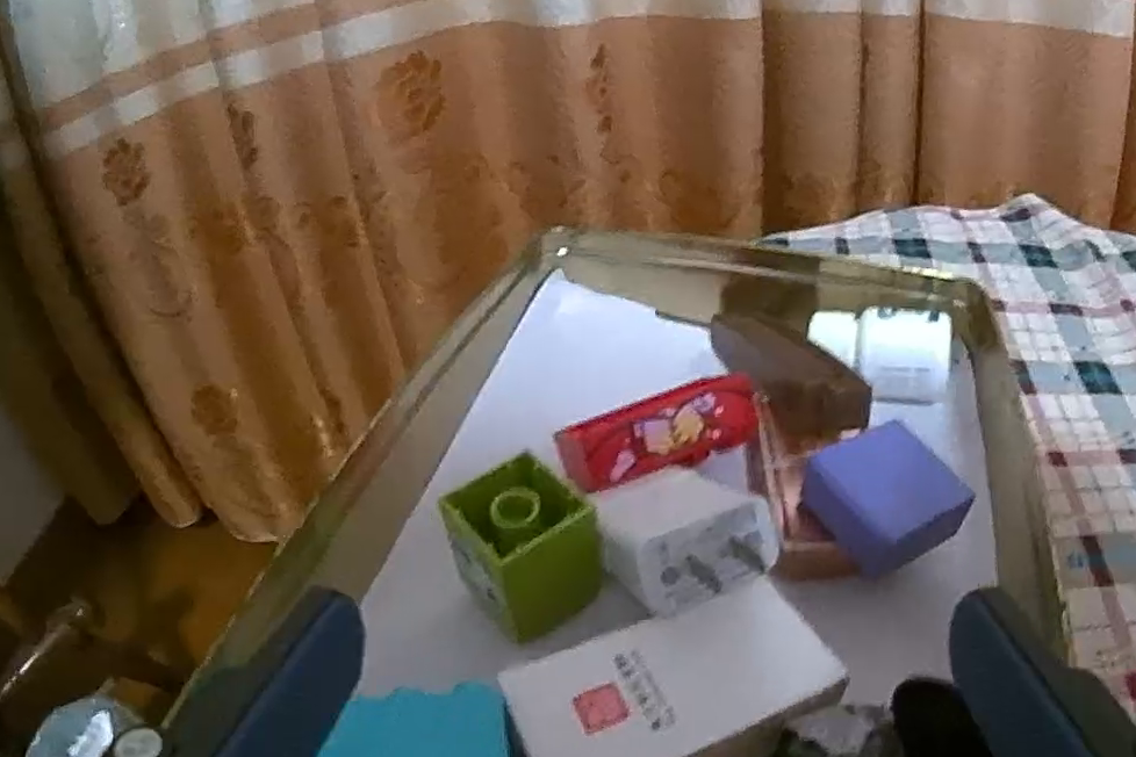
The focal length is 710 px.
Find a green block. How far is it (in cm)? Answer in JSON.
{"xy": [526, 542], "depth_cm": 18.2}
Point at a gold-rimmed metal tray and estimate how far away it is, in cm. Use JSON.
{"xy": [443, 366], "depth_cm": 24.3}
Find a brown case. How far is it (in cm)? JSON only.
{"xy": [791, 366], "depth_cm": 25.2}
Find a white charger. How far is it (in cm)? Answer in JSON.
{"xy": [692, 542], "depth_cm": 17.4}
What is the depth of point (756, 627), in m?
0.170
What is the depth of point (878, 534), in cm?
18.5
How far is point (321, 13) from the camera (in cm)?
51.7
